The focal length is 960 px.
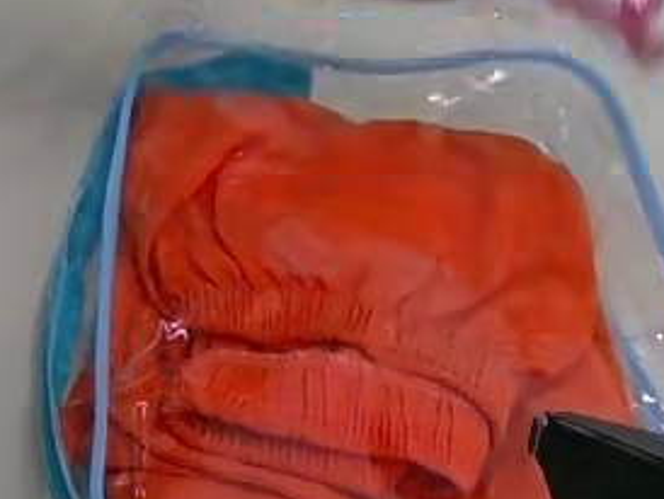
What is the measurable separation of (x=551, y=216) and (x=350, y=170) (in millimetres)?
70

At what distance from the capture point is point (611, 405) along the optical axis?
0.298m

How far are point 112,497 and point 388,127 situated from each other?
0.191 m

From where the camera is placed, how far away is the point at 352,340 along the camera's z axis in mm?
271

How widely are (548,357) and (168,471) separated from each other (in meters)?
0.126

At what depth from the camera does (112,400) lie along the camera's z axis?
0.787 feet

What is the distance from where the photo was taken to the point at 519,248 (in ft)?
1.077

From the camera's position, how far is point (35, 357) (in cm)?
28.9

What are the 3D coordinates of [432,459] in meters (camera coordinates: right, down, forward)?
(0.026, 0.055, 0.254)

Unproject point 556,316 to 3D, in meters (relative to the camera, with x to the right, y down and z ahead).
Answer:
(0.068, 0.021, 0.312)

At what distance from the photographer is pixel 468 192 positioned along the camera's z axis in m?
0.341

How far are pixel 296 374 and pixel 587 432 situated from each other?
0.538 feet

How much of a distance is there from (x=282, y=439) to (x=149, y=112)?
0.455 feet

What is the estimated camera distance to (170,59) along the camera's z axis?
0.356 metres

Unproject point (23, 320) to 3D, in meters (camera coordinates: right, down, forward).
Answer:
(-0.100, 0.022, 0.299)

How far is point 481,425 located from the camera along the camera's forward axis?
267 mm

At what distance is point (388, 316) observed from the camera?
284mm
